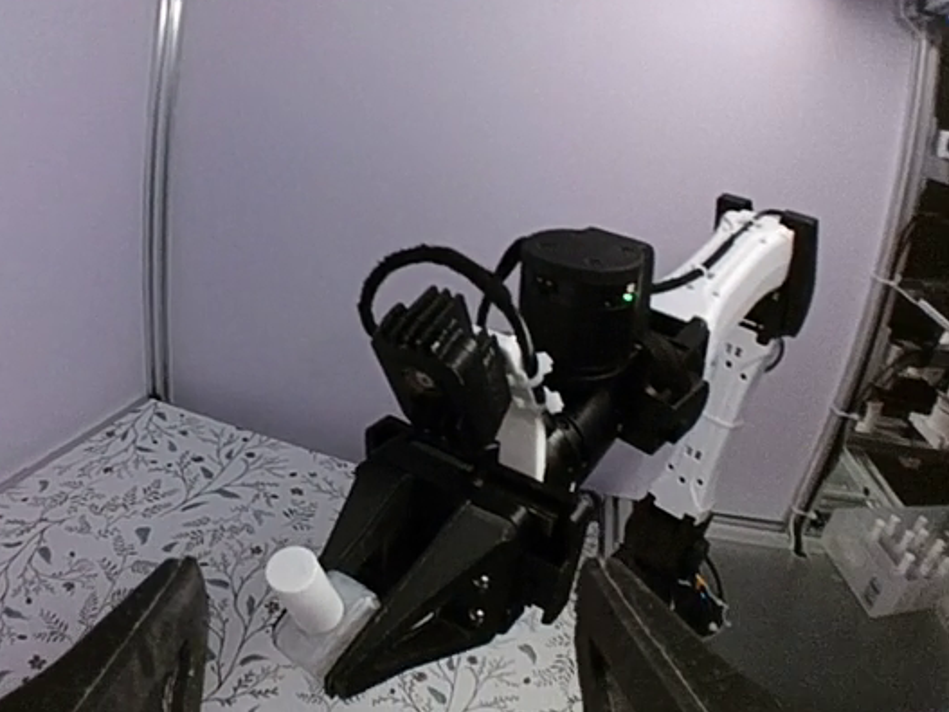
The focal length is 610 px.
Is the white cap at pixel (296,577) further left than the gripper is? Yes
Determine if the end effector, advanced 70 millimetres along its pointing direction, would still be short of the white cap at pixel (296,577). No
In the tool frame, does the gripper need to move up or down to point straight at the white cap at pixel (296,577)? Down
